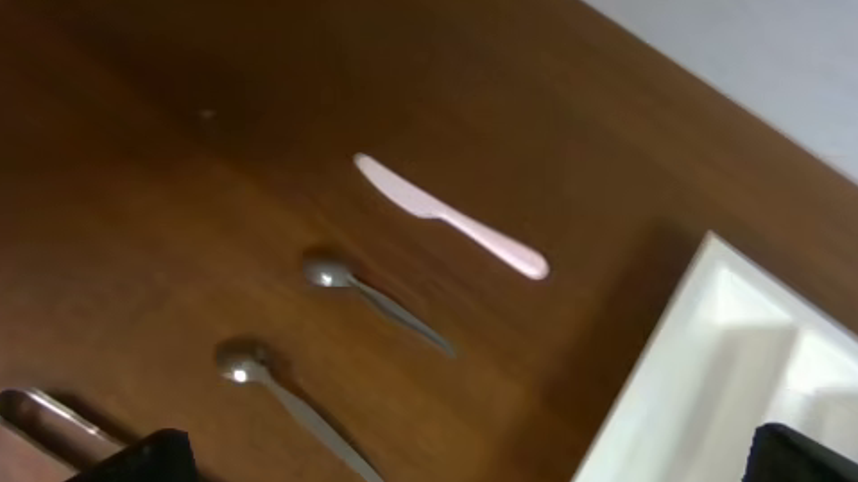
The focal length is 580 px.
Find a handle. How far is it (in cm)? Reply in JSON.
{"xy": [513, 251], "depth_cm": 45.3}
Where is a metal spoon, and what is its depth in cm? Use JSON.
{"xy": [328, 275], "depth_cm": 40.5}
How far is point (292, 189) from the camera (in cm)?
43.4
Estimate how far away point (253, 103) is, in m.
0.461
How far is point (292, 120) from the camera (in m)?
0.463
